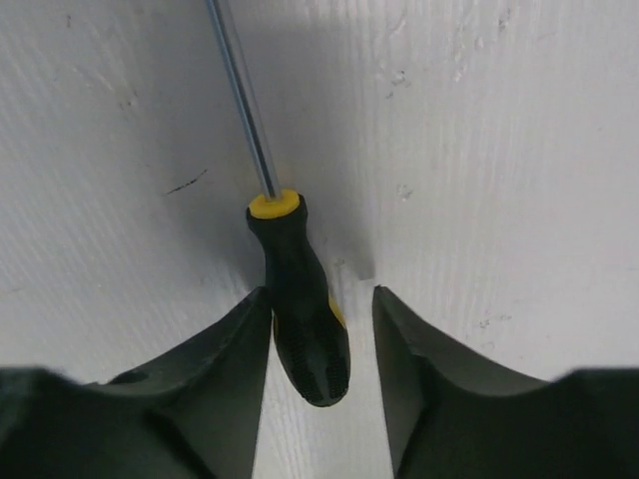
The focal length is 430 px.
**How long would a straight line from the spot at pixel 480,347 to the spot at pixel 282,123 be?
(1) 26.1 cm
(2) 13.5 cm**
2

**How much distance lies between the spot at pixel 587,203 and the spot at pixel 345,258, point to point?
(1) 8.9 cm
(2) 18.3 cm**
1

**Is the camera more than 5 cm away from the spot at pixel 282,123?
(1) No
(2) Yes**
2

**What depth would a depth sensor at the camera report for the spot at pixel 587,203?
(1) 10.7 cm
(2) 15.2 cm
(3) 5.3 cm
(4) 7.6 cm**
2

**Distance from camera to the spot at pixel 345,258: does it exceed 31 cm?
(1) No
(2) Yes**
1

